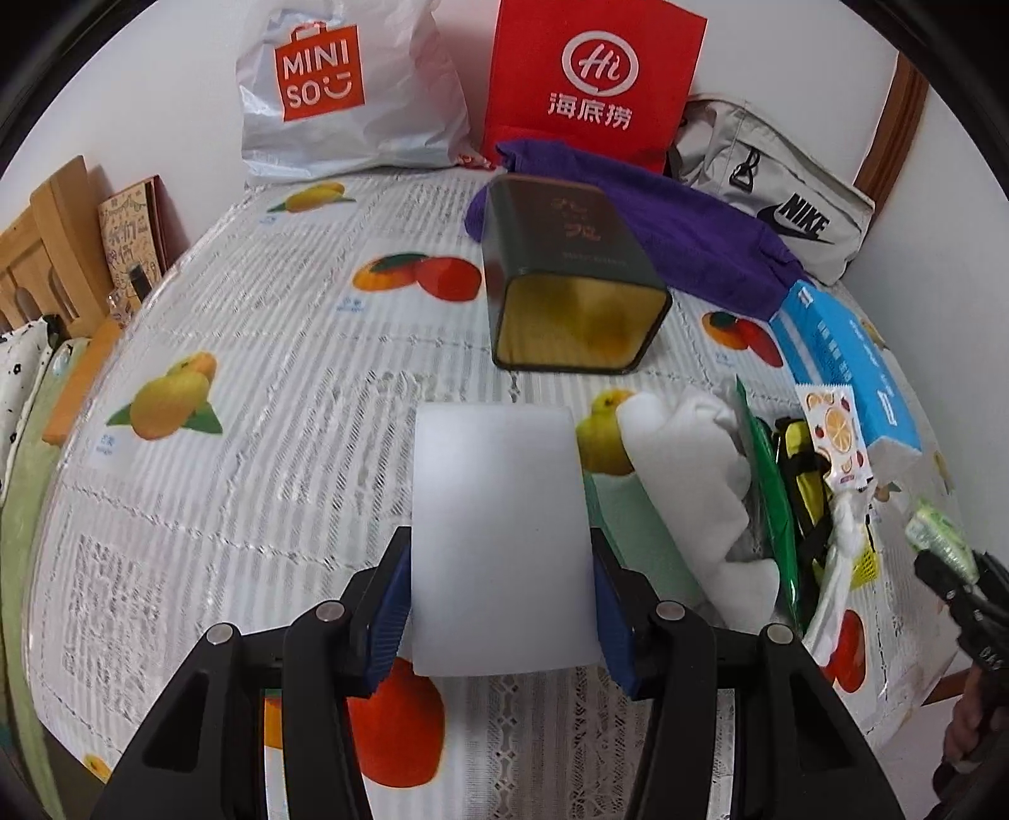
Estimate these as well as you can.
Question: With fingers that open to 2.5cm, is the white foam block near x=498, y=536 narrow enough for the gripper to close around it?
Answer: No.

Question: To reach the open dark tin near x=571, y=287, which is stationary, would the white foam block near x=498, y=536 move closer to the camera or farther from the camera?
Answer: Farther.

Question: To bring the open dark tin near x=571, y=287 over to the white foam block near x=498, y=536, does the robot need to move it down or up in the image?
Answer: Down.

